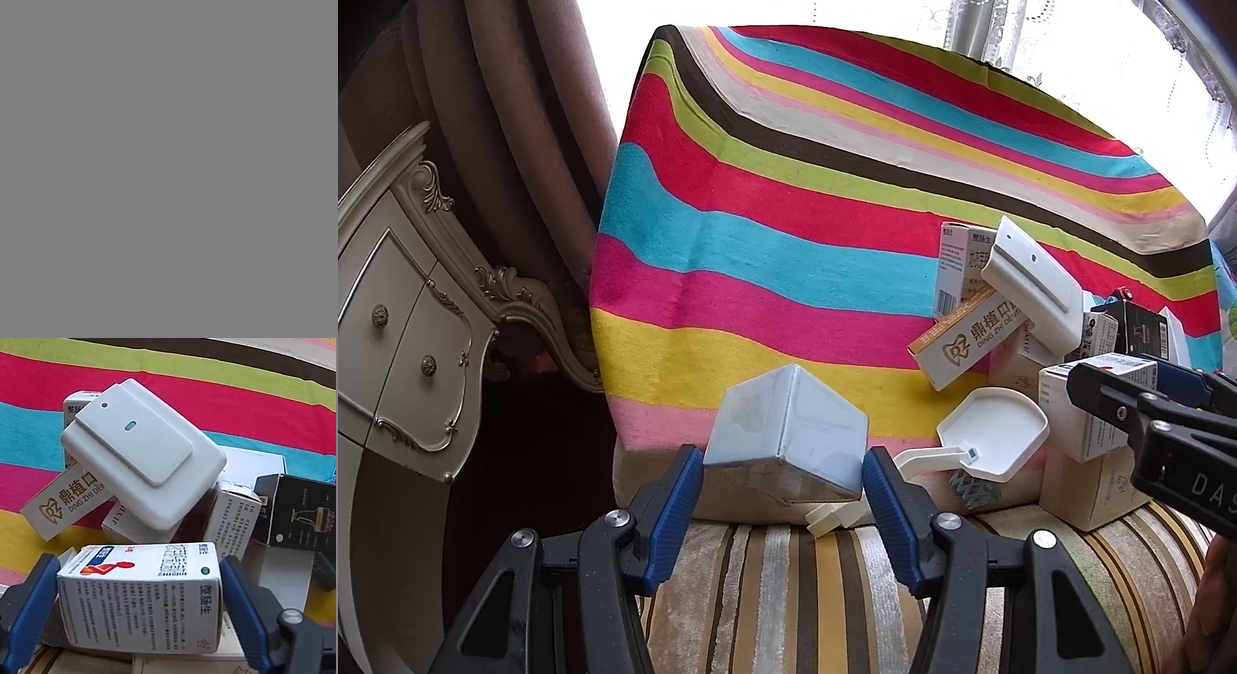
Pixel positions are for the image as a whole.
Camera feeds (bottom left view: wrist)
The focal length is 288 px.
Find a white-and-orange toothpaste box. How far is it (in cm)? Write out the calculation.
Position in the image: (66, 502)
Endpoints: (49, 483), (79, 520)
Span in pixels = √((79 − 49)² + (520 − 483)²) = 48 px
Physical span ≈ 3.0 cm
Depth = focal length × physical span / span in pixels = 288 × 3.0 / 48 = 18.0 cm
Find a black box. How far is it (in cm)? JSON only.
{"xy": [320, 513], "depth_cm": 13.0}
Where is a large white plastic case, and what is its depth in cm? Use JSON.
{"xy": [143, 463], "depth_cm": 15.0}
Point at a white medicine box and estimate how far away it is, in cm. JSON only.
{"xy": [140, 593], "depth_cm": 10.3}
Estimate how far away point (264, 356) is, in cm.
30.4
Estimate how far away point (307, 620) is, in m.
0.07
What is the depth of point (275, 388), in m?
0.28
